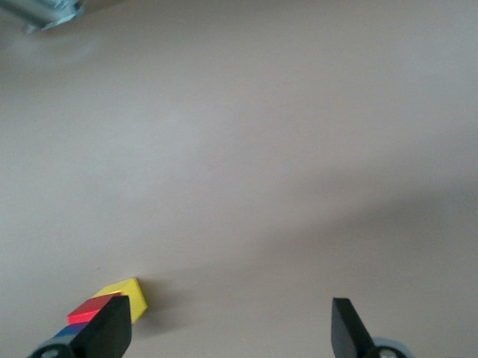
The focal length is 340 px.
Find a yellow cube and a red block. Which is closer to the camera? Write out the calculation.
Yellow cube: pixel (128, 287), depth: about 46.6 cm
Red block: pixel (84, 313), depth: about 39.8 cm
Compare the depths: 39.8 < 46.6
Closer to the camera: red block
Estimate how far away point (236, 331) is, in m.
0.484
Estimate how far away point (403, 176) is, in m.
0.451
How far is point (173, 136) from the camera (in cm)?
46.4
